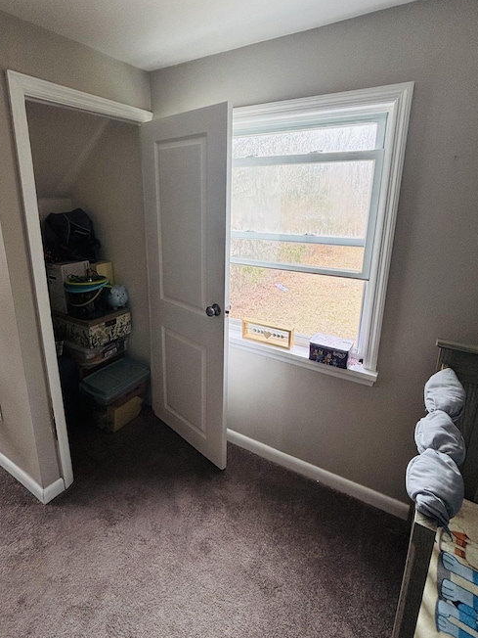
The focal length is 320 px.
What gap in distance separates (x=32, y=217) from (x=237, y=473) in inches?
67.0

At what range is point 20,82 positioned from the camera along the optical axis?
1153 mm

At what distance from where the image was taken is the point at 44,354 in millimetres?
1521

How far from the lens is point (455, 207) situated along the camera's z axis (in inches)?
49.2

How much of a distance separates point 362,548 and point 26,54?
2.57 m

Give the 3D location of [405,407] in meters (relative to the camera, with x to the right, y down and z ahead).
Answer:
(0.75, 0.39, 1.58)

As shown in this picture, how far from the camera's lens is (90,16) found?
1.14m

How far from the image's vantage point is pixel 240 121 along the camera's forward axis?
157cm

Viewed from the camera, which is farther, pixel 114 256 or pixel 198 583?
pixel 114 256

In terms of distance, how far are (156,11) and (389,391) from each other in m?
1.89

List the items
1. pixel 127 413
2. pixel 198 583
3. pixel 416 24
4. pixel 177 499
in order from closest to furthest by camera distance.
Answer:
1. pixel 416 24
2. pixel 198 583
3. pixel 177 499
4. pixel 127 413

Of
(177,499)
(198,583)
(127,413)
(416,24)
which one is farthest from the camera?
(127,413)

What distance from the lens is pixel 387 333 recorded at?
1.52 meters

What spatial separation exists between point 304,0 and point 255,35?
334mm

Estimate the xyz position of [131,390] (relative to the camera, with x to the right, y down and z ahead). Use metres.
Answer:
(-0.76, 0.49, 2.28)

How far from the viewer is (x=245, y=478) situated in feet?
6.31

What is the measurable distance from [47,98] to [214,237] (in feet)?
3.11

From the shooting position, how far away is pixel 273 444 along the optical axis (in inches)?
80.1

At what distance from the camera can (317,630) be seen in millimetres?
1325

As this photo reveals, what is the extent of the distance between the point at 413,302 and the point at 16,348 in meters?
1.78

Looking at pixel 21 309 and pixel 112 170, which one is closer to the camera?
pixel 21 309

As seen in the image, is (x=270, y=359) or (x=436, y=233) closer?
(x=436, y=233)

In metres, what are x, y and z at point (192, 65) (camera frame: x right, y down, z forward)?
(-0.26, -1.39, 1.61)
